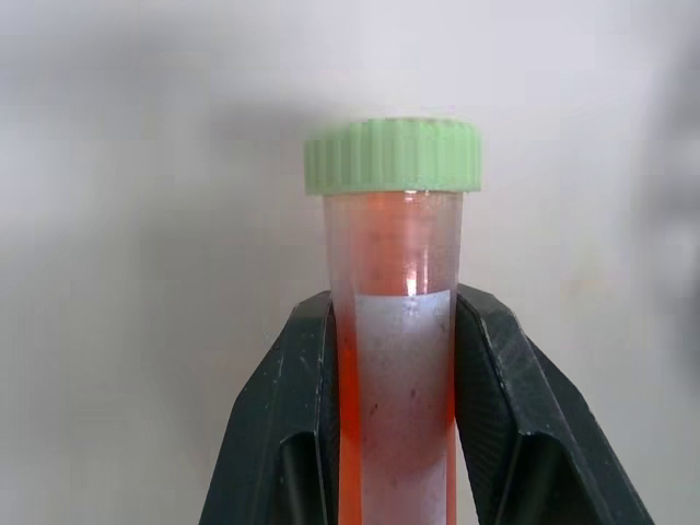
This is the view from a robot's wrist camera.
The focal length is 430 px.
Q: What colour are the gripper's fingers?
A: Black
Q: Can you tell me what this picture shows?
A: Two black gripper fingers hold a clear tube with a light green ridged cap, orange-red contents and a whitish label against a blurry pale background.
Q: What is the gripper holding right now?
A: A capped plastic tube
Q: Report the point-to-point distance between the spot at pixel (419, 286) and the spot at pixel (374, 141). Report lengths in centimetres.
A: Approx. 2.6 centimetres.
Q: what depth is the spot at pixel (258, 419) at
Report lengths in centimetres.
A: Approx. 6.1 centimetres.
